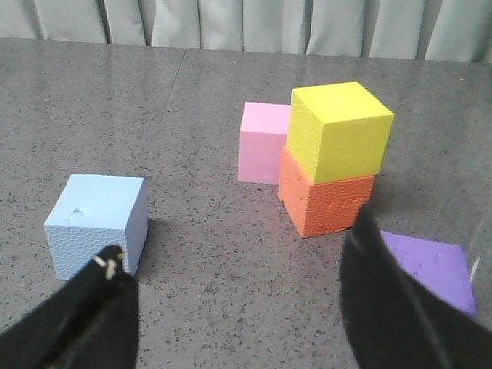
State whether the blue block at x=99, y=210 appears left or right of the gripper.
Confirmed: left.
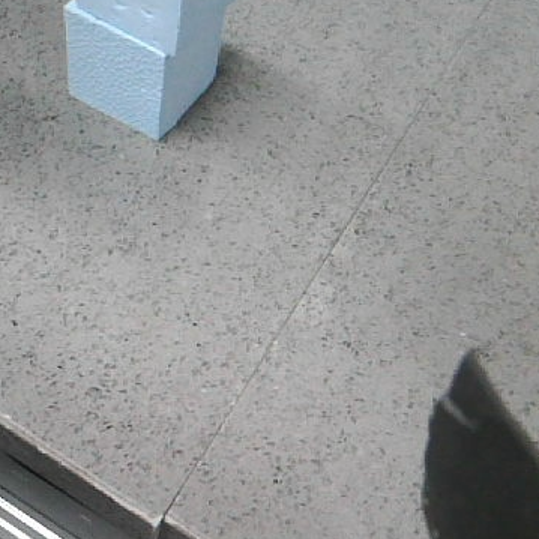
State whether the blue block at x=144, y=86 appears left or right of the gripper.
Confirmed: left.
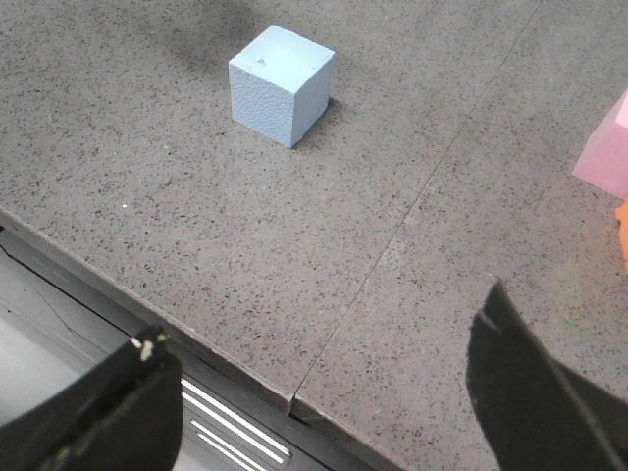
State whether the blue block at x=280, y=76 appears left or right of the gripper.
Confirmed: left.
